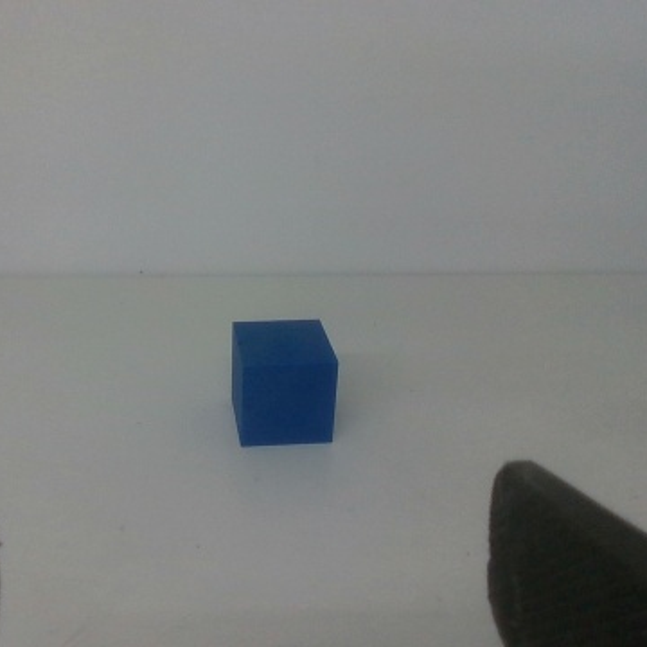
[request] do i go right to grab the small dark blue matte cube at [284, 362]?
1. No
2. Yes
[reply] 2. Yes
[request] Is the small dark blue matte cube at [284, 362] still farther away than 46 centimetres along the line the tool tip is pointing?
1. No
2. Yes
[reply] 1. No
